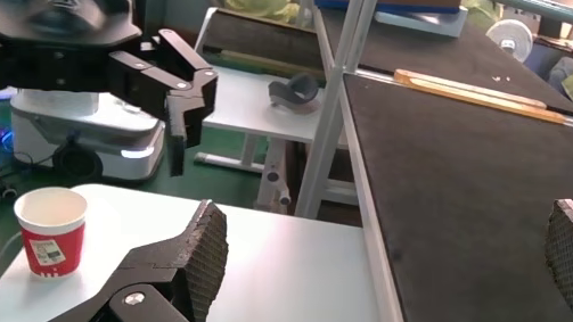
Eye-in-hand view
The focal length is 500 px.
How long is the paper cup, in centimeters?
12.5 cm

